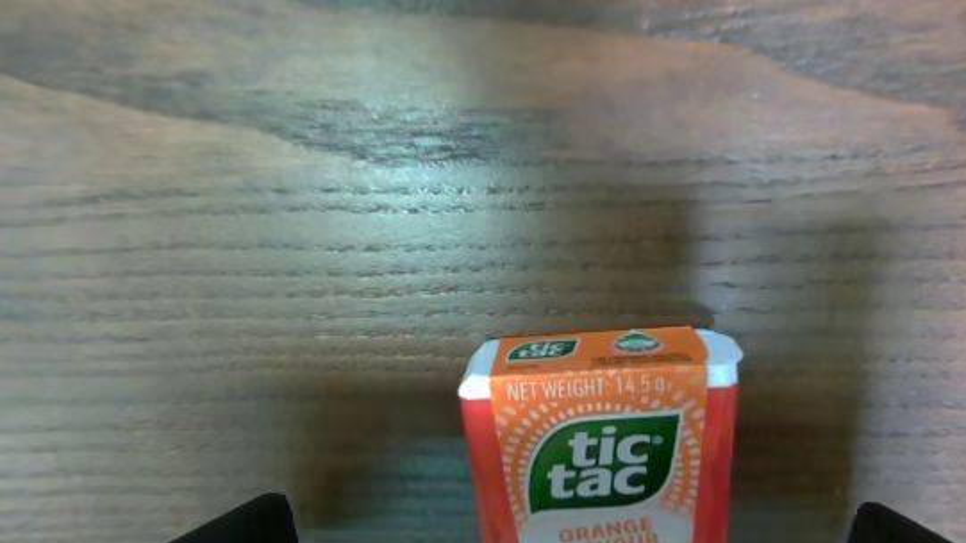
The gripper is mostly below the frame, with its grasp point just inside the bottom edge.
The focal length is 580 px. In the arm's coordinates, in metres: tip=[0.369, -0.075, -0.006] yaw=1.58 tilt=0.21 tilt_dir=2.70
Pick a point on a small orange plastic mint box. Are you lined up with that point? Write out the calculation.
Small orange plastic mint box: at (599, 483)
Where the gripper would land: (560, 537)
Gap right in the picture ≈ 0.005 m
Gap up in the picture ≈ 0.017 m
Picture right, in the arm's axes = (cos(yaw), sin(yaw)) = (cos(1.58), sin(1.58)) = (-0.009, 1.000)
Picture up, in the arm's axes = (-sin(yaw), cos(yaw)) = (-1.000, -0.009)
Move = gap right * picture right + gap up * picture up = 0.005 * (-0.009, 1.000) + 0.017 * (-1.000, -0.009) = (-0.017, 0.005) m
New position = tip + move = (0.369, -0.075) + (-0.017, 0.005) = (0.352, -0.070) m
Distance to move = sqrt((-0.017)^2 + 0.005^2) = 0.018 m
Lined up (within 0.02 m)? 0.018 < 0.02, so yes
